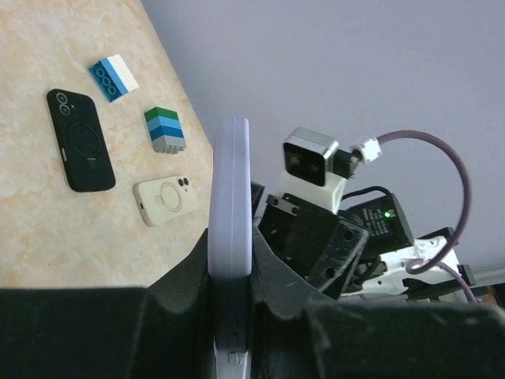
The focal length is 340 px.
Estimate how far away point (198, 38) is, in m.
0.82
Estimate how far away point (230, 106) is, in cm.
85.1
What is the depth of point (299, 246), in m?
0.28
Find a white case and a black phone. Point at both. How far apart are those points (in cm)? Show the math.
White case: at (165, 197), depth ≈ 60.7 cm
Black phone: at (84, 154), depth ≈ 48.1 cm
Gap across the image ≈ 11.1 cm
Depth gap = 60.7 − 48.1 = 12.6 cm
Total distance = √(gap across the image² + depth gap²) = √(11.1² + 12.6²) = 16.8 cm
